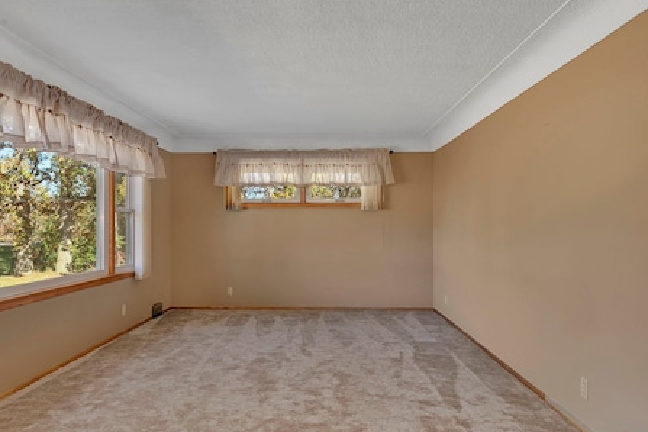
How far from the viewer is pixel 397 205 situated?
18.7ft

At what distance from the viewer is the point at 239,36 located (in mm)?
2618

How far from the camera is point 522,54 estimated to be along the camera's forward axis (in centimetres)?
294

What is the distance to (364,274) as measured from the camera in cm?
569

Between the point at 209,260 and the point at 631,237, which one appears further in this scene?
the point at 209,260

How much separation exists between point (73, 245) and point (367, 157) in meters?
3.60

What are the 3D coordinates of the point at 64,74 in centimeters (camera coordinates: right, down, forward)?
(-208, -113, 324)

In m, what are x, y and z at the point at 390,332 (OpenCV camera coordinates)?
(0.73, 1.29, 4.51)

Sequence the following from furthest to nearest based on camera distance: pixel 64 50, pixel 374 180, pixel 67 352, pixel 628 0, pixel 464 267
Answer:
pixel 374 180
pixel 464 267
pixel 67 352
pixel 64 50
pixel 628 0

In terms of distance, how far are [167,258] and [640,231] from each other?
16.8ft

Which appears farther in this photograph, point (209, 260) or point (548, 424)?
point (209, 260)

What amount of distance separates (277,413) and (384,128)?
3.68m

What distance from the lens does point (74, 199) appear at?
3.77m

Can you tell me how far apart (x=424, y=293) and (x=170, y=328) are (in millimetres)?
3313

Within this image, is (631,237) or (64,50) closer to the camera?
(631,237)

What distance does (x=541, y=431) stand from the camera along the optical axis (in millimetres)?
2398

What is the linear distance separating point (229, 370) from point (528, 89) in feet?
10.5

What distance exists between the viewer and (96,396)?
111 inches

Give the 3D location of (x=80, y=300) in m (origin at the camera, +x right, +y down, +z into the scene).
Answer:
(-2.19, 0.77, 3.63)

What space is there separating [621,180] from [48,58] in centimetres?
377

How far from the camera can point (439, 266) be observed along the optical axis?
5.40 meters

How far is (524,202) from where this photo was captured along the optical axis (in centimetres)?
316

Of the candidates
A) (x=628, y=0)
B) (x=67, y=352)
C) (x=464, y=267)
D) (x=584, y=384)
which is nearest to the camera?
(x=628, y=0)
